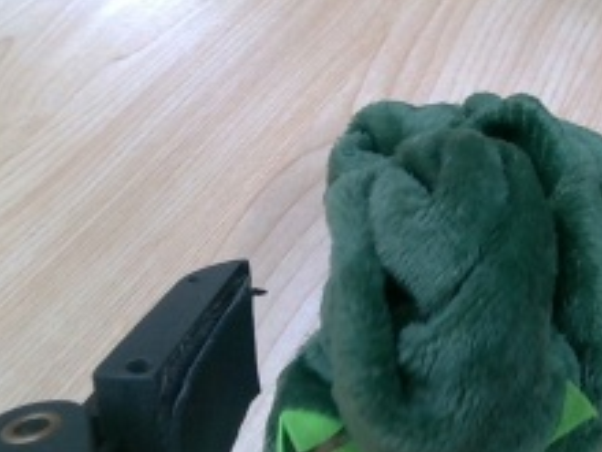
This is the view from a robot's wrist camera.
| depth to the plush cloth at <477, 308> | 110 millimetres. |
| the point at <305, 124> z-depth | 254 millimetres. |
| closer to viewer the point at <507, 286> vs the point at <318, 152> | The point at <507, 286>. |
| the point at <23, 116> or the point at <524, 406> farther away | The point at <23, 116>. |
| true distance the plush cloth at <477, 308> to the point at <305, 124> | 158 millimetres. |
| sensor-to-point at <151, 239> distance | 238 millimetres. |
| the point at <209, 341> depth estimate | 85 millimetres. |
| point-to-point distance the point at <23, 116>–the point at <318, 152> | 128 millimetres. |
